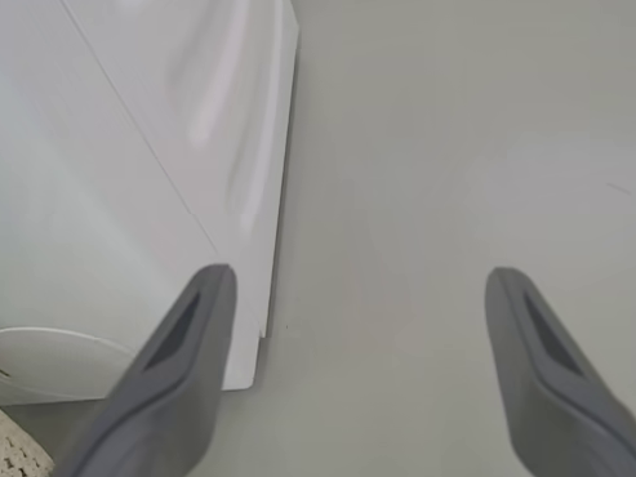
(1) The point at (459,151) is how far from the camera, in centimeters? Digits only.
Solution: 56.6
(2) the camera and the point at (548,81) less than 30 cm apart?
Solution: No
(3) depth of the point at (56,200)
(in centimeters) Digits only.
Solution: 28.5
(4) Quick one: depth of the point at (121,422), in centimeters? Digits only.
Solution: 7.7
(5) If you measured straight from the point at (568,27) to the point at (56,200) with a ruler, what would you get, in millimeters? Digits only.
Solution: 552
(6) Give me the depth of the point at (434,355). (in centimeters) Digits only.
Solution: 44.8
